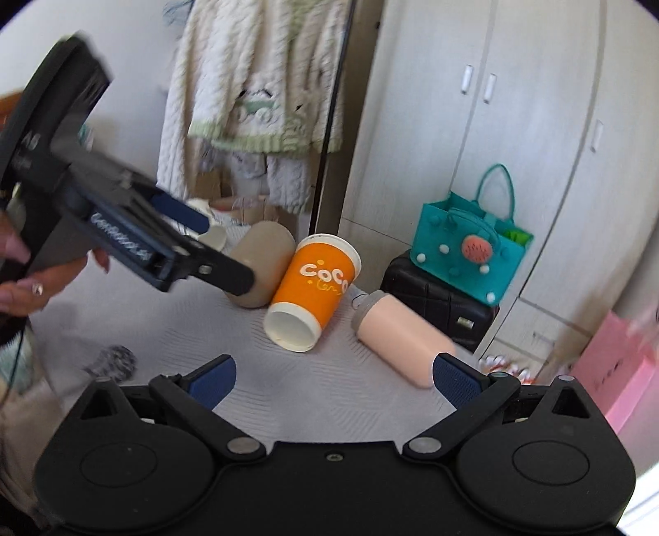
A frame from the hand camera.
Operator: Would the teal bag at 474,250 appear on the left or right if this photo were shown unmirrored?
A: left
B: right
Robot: B
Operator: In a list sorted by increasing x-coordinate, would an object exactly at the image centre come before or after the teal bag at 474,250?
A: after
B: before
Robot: B
